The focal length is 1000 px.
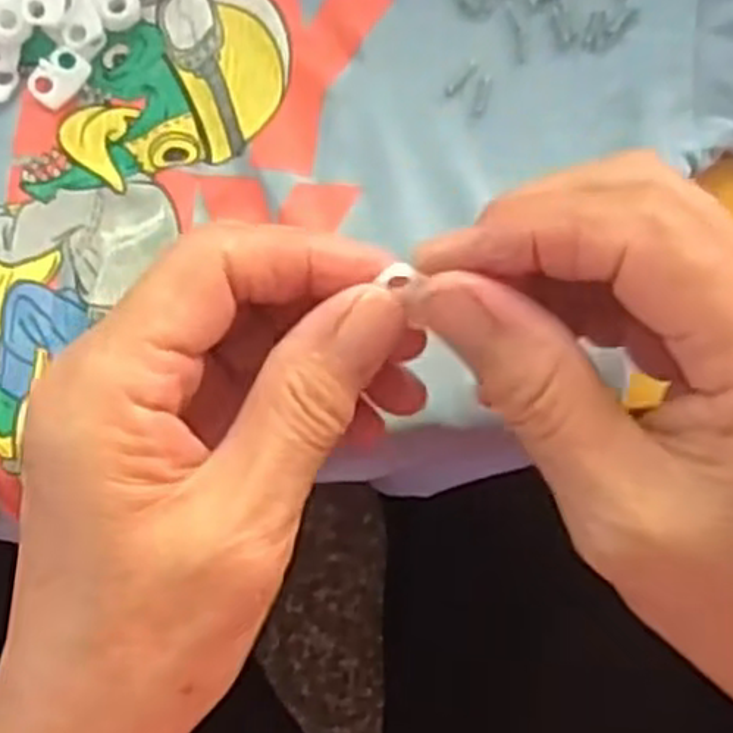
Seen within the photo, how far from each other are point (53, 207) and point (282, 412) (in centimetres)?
12.3

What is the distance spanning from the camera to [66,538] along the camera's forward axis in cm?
20.3

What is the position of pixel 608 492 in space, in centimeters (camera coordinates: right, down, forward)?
(4.9, 2.6, 20.8)

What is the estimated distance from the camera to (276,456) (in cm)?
20.8

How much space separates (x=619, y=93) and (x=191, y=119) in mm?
125

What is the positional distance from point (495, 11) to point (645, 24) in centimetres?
4.4

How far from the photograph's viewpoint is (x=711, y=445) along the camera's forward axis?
203mm

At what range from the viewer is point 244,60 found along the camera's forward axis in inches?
11.64

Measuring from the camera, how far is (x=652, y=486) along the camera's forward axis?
20.6cm

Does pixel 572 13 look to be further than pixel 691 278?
Yes

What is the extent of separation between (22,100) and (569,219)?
0.18m

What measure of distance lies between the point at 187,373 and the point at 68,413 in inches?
1.05

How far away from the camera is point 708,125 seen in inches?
11.45

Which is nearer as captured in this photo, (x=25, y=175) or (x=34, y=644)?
(x=34, y=644)

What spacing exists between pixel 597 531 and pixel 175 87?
7.01 inches

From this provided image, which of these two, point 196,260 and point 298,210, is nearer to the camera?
point 196,260

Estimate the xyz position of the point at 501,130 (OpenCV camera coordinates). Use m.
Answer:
(0.039, -0.069, 0.296)

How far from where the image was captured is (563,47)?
0.980 feet

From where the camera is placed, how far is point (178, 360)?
0.680ft

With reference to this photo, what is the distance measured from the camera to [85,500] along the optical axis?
19.9 centimetres

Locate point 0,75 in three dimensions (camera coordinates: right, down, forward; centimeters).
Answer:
(-11.0, -8.7, 29.4)
